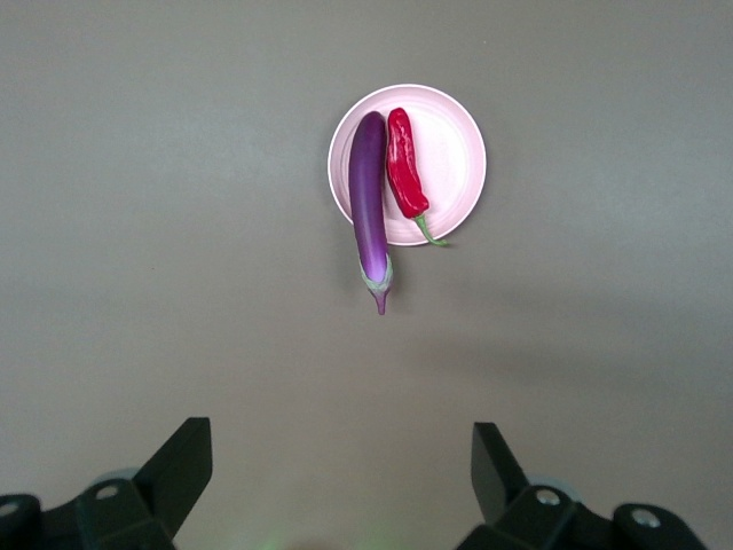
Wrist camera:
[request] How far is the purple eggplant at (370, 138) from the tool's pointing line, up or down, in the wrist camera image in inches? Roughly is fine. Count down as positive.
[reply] -8
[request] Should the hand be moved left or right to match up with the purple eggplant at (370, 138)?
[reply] right
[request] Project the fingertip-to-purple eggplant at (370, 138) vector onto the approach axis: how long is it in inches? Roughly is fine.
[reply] 15
